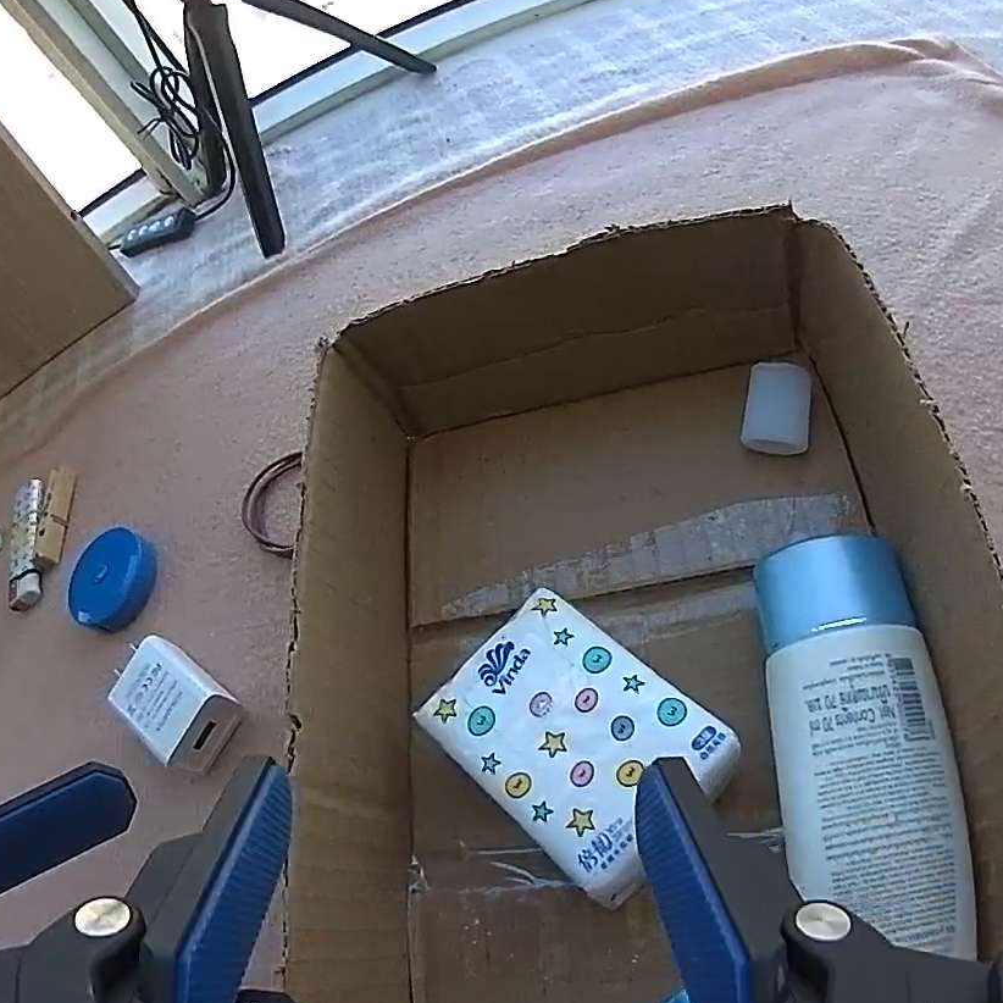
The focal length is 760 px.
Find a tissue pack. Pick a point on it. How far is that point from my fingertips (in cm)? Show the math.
Where the fingertips would meet: at (466, 793), depth ≈ 12.9 cm
Tissue pack: at (571, 737), depth ≈ 18.9 cm
Forward = object depth - fingertip depth = 18.9 - 12.9 = 6.0 cm
Right of the fingertips ≈ 2.7 cm
Down from the fingertips ≈ 0.3 cm
Total distance = √(forward² + right² + down²) = √(6.0² + 2.7² + 0.3²) = 6.6 cm
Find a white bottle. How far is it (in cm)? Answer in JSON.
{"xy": [865, 744], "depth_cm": 15.6}
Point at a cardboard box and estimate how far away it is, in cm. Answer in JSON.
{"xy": [962, 627], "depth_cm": 15.2}
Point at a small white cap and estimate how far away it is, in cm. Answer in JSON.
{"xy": [776, 410], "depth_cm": 22.1}
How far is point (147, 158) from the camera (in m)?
0.445
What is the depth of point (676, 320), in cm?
23.6
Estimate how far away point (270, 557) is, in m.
0.299
